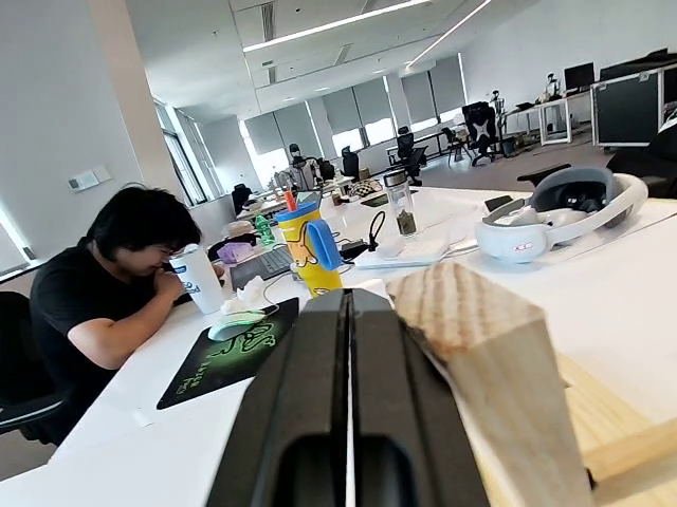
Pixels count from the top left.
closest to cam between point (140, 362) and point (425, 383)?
point (425, 383)
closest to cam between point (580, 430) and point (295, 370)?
point (295, 370)
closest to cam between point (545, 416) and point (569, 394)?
point (545, 416)
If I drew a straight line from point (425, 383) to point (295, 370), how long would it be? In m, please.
0.026 meters
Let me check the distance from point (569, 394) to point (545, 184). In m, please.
0.528 meters
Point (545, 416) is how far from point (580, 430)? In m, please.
0.240 meters
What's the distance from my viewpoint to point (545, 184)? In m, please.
0.662 meters
